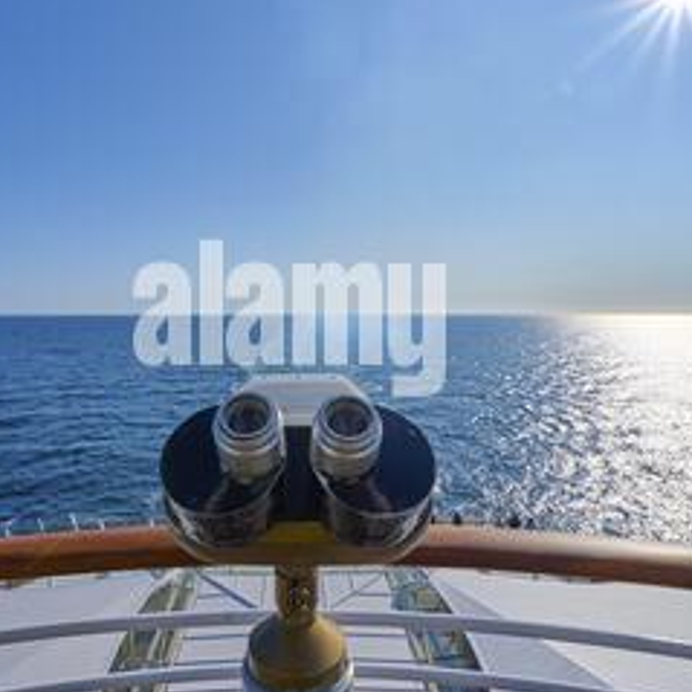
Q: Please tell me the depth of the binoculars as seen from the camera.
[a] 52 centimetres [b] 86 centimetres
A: [b] 86 centimetres
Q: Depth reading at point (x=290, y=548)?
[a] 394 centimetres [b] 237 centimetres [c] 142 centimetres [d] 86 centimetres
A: [d] 86 centimetres
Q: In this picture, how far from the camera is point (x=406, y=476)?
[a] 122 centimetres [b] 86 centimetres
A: [b] 86 centimetres
